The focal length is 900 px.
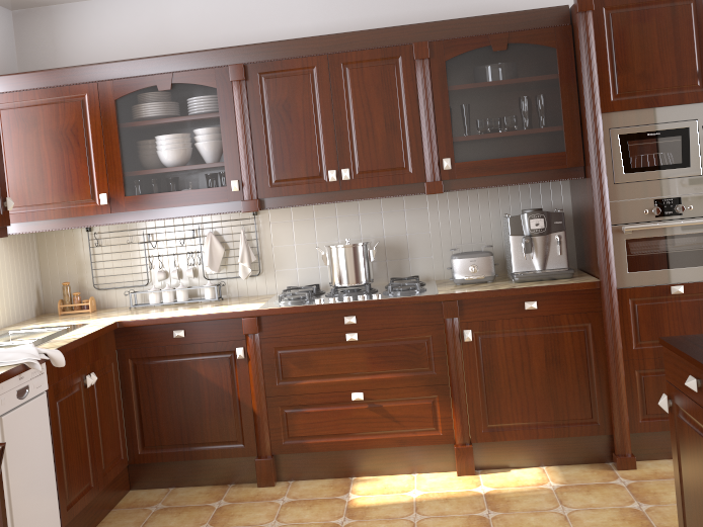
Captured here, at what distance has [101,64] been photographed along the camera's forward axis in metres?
4.17

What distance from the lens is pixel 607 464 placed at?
13.2ft

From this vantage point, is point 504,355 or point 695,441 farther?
point 504,355

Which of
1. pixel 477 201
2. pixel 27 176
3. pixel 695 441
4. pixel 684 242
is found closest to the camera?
pixel 695 441

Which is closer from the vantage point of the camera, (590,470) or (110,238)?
(590,470)

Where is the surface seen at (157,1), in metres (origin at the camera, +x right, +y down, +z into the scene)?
(-1.01, -1.37, 4.57)

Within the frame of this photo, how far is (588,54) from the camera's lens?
382cm

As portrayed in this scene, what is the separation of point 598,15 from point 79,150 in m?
2.43

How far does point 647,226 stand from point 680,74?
0.66 m

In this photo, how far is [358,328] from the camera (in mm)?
4052

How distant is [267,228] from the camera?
15.2ft

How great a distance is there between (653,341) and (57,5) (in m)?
3.39

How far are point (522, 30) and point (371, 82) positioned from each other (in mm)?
705

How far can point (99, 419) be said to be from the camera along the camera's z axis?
3.85 meters

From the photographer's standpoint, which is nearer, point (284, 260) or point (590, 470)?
point (590, 470)

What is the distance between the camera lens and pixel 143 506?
397 cm

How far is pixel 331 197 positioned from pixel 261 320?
65cm

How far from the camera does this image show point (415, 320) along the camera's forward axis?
4.03 m

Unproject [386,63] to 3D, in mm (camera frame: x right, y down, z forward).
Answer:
(159, -915, 4067)

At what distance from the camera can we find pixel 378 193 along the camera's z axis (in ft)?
13.6

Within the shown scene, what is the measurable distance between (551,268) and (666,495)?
1.10 meters

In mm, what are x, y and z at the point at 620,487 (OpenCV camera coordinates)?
(1083, 903, 3739)

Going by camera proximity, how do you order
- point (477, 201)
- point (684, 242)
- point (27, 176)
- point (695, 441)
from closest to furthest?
point (695, 441)
point (684, 242)
point (27, 176)
point (477, 201)
